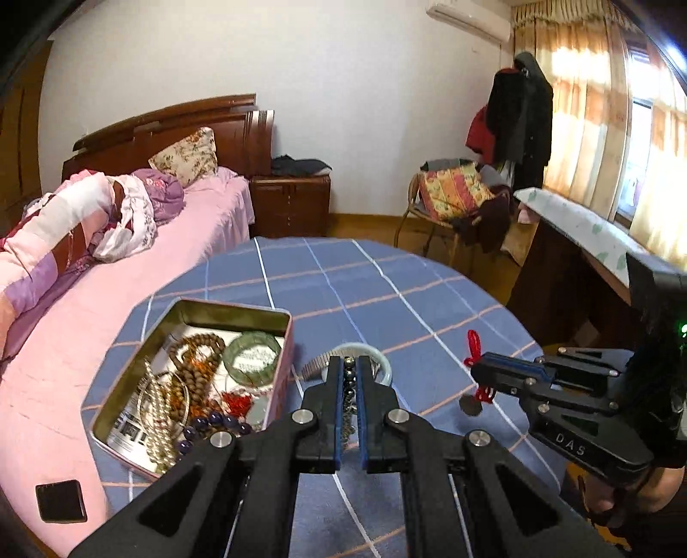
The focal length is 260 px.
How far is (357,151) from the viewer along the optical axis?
187.6cm

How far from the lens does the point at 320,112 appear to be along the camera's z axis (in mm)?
1629

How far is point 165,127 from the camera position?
1263 millimetres

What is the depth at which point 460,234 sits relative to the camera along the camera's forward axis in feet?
4.128

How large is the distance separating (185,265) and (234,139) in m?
1.250

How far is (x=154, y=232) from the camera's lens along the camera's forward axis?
2.598 feet

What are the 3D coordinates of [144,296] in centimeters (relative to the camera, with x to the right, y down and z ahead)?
(-52.1, 0.1, 53.7)

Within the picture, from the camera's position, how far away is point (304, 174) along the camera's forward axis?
1.647 m

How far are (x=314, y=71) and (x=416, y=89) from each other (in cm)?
82.4

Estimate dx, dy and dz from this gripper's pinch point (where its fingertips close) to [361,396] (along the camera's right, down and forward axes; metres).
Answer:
(0.006, 0.001, -0.040)

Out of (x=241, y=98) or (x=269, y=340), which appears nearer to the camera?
(x=269, y=340)

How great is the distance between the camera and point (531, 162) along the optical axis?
52.97 inches

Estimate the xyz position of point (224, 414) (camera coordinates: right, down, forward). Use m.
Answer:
(-0.109, 0.107, 0.203)

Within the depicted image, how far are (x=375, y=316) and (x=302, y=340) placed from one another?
0.106 m

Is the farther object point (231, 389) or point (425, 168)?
point (425, 168)

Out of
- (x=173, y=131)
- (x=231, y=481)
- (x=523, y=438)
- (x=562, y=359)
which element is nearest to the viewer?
(x=231, y=481)

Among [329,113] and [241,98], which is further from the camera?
[329,113]

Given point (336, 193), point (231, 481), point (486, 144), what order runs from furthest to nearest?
point (336, 193), point (486, 144), point (231, 481)

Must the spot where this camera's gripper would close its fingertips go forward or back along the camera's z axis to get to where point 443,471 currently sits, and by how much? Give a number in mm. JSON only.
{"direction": "back", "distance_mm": 77}

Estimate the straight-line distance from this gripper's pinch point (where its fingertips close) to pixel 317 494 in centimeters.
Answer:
12.9

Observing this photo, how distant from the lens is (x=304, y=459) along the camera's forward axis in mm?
66

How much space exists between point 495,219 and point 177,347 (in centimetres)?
142.1

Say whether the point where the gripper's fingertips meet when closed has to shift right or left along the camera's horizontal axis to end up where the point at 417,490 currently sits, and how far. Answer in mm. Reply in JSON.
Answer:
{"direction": "right", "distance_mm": 17}

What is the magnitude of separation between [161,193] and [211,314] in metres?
1.018

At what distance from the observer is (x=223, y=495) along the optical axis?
0.048 metres

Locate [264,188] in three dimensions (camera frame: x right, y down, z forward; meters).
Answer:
(-0.528, -0.697, 1.550)

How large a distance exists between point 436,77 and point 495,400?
2.379 meters
